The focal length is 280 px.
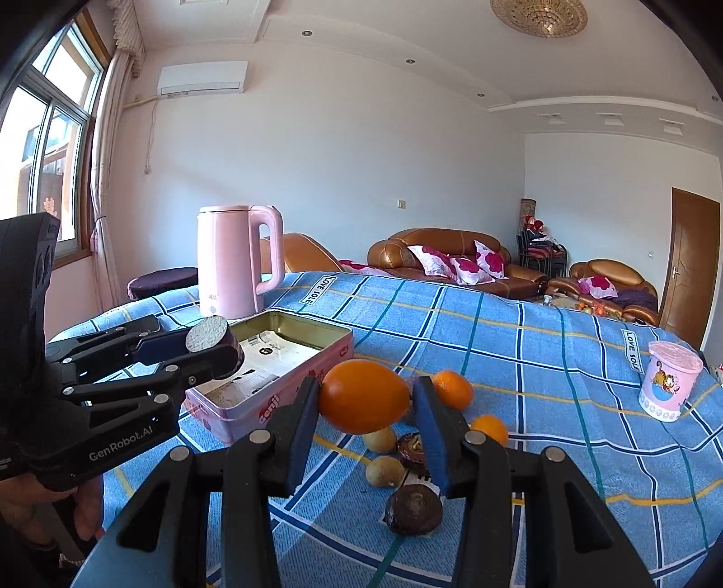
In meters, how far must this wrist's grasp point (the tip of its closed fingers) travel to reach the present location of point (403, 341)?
0.28

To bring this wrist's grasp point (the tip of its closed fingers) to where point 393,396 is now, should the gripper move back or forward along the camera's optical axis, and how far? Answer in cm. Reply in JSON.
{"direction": "back", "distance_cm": 2.2}

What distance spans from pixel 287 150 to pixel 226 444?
250.5 cm

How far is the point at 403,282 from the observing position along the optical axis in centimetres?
53.7

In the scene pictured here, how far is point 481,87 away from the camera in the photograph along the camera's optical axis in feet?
7.87

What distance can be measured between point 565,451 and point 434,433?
0.702 ft

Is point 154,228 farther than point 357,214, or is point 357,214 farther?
point 357,214

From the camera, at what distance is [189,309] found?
1.646ft

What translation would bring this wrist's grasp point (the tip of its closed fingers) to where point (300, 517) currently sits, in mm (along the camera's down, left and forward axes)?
(100, 44, 15)

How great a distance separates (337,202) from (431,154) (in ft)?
4.37

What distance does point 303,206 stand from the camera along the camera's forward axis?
7.664ft

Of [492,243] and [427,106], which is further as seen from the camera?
[492,243]

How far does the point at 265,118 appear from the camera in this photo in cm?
189.0

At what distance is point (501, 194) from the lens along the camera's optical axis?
3.47 metres

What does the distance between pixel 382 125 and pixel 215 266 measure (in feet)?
8.92

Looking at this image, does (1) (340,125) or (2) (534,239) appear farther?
(2) (534,239)

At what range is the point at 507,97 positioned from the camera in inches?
97.61

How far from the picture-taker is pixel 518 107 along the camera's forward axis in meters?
2.59

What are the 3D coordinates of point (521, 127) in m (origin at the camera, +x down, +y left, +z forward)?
(-2.943, -2.506, 3.199)

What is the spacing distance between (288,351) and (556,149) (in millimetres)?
4825

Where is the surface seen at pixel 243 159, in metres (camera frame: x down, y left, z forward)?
(-1.288, 1.035, 1.943)

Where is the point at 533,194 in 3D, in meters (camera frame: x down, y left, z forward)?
(-1.901, -2.737, 3.613)

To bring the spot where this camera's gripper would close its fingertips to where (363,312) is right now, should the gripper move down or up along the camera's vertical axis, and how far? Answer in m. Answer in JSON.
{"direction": "up", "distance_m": 0.034}

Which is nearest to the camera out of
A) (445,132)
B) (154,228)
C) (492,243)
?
(154,228)

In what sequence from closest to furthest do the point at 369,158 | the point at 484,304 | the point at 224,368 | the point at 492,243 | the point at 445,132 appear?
the point at 224,368 < the point at 484,304 < the point at 369,158 < the point at 445,132 < the point at 492,243

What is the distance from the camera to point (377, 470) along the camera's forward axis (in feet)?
0.57

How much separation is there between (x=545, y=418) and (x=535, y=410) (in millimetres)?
18
